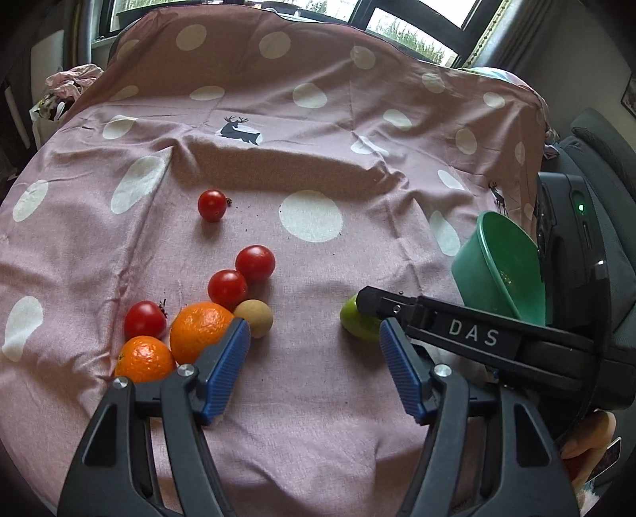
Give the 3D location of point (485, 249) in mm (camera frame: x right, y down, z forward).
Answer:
(143, -10, 175)

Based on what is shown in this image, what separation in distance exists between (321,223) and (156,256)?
0.520 ft

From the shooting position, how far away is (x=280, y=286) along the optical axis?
19.0 centimetres

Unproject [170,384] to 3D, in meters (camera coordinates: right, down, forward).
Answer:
(-0.049, 0.041, 0.063)

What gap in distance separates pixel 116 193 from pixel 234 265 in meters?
0.149

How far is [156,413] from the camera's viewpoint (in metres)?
0.058

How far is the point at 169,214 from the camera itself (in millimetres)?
190

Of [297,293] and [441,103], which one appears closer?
[297,293]

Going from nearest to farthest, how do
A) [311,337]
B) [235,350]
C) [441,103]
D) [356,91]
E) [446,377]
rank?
[446,377], [235,350], [311,337], [356,91], [441,103]

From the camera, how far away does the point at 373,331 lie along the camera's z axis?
161mm

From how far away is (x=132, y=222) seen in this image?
144 mm

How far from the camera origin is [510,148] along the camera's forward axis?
444 millimetres

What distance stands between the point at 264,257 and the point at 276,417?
0.370ft

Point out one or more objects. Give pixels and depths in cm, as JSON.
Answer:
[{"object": "tan round fruit", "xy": [254, 318], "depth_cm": 14.9}, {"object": "lime", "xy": [357, 323], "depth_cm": 16.4}]

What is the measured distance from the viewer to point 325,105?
388 mm

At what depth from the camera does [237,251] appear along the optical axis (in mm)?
197

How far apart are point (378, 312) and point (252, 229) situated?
13.5cm

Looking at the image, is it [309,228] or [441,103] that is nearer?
[309,228]
